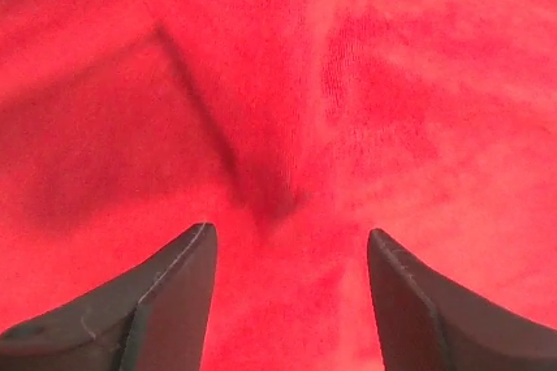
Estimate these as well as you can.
**What distance lies between the red cloth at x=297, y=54 and the tips of the gripper?**
The straight-line distance between the gripper tips and the red cloth is 5.9 cm.

